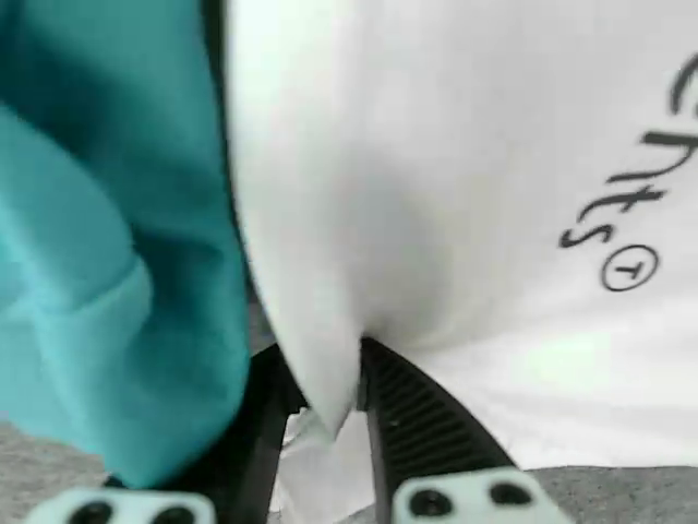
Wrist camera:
### Less than 22 cm from the camera: is that where the surface at (656, 373) is?
Yes

### Less than 12 cm from the camera: is that where the surface at (465, 497) is?
Yes

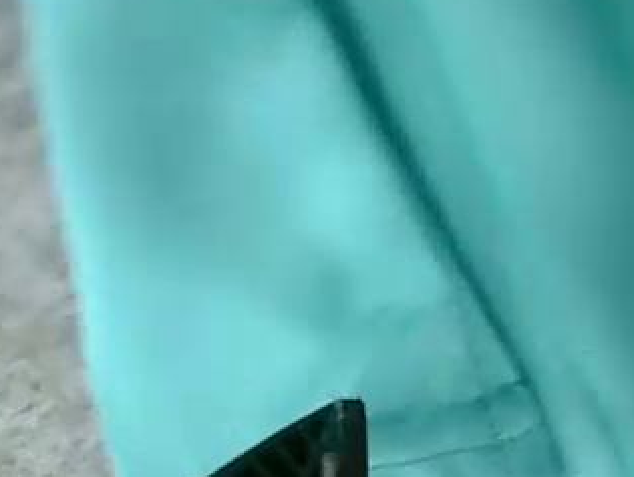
### Less than 5 cm from the camera: is that where the surface at (127, 151) is?
No

### Less than 6 cm from the camera: is that where the surface at (276, 373) is?
No

